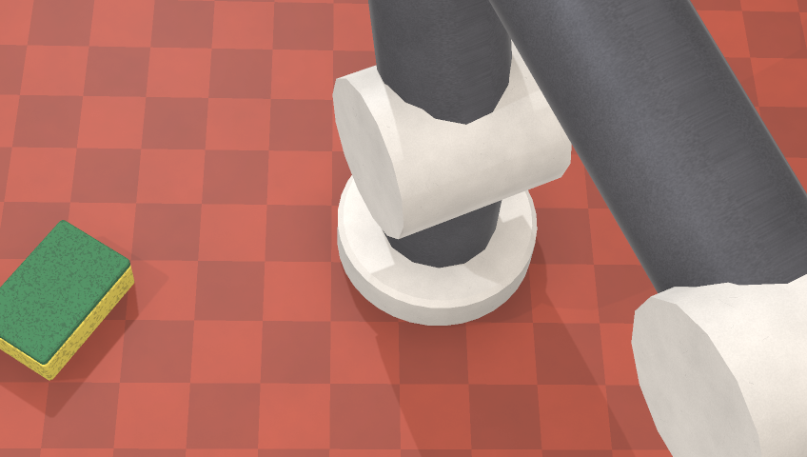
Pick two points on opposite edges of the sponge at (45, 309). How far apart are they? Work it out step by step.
Real span: about 9.8 cm
Edge pixels: (9, 353), (102, 243)
Span in the image = sqrt((102 - 9)^2 + (353 - 243)^2) = 144 px
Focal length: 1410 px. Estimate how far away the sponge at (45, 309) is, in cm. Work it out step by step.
Distance from the camera = focal length * real span / span in the image = 1410 * 9.8 / 144 = 96.0 cm
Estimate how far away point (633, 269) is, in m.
1.028
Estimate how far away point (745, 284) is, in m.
0.629
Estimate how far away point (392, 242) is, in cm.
98.0
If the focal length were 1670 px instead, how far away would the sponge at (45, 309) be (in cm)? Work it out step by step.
Distance from the camera = focal length * real span / span in the image = 1670 * 9.8 / 144 = 113.7 cm
